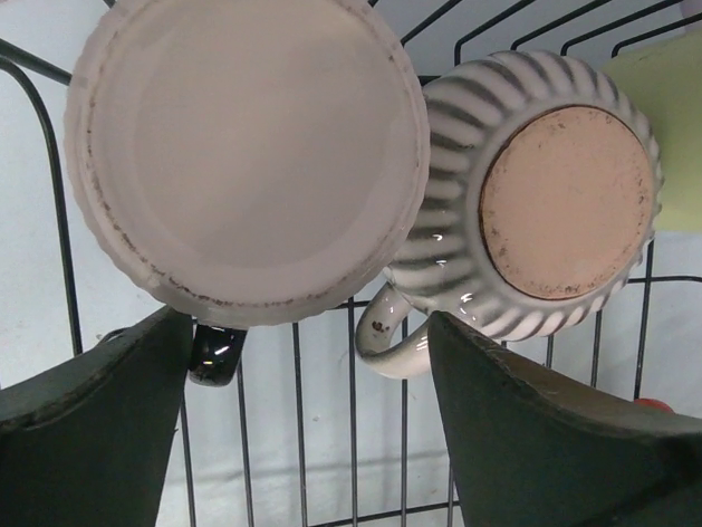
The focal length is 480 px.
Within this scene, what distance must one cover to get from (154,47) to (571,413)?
102 mm

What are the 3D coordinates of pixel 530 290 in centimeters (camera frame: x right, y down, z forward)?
(5.5, 0.8, 15.2)

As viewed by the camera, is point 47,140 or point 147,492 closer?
point 147,492

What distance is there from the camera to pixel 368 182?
112 millimetres

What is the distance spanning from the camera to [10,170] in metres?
0.20

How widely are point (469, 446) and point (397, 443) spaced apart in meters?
0.17

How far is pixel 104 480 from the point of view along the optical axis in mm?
83

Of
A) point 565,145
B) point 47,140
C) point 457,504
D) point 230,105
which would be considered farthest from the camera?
point 457,504

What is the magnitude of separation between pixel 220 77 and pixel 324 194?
0.110 feet

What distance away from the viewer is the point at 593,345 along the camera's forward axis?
0.29m

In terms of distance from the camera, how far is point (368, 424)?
260 mm

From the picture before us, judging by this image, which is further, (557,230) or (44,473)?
(557,230)

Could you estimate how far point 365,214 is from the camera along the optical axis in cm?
11.3

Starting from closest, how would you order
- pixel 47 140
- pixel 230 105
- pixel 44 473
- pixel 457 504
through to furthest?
pixel 44 473, pixel 230 105, pixel 47 140, pixel 457 504

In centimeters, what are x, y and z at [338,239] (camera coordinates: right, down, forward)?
(-0.3, -0.6, 11.2)

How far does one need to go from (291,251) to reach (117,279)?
142 mm

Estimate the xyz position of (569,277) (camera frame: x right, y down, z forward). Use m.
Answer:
(0.068, 0.004, 0.154)

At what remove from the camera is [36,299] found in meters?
0.21

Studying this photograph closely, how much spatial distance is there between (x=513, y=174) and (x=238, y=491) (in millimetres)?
208

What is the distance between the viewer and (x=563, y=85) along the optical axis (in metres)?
0.15

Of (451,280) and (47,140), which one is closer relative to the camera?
(451,280)

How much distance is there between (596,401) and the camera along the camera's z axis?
0.275ft

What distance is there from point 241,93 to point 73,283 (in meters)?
0.14
